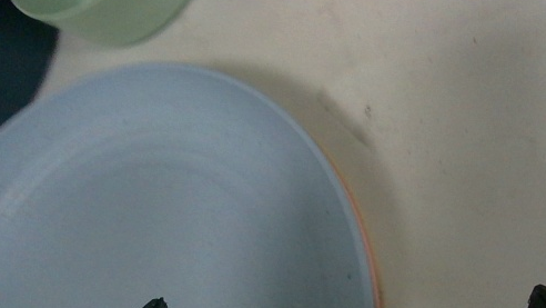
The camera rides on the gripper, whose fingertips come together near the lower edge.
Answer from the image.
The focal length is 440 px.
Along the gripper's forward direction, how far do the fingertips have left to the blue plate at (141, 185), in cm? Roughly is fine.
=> 12 centimetres
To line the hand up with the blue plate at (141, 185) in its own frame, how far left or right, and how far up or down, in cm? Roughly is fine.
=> left 8 centimetres, down 4 centimetres
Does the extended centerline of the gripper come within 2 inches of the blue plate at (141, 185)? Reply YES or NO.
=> NO
